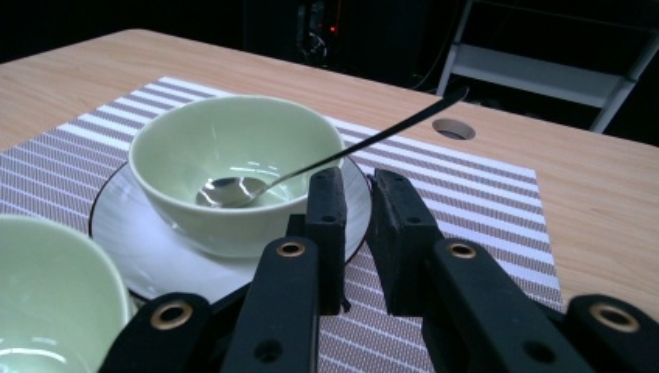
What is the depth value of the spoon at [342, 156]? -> 194 mm.
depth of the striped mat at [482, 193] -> 301 mm.
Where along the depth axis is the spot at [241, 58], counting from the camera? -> 508 mm.
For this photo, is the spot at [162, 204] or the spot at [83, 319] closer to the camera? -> The spot at [83, 319].
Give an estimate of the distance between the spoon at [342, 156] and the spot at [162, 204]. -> 97 mm.
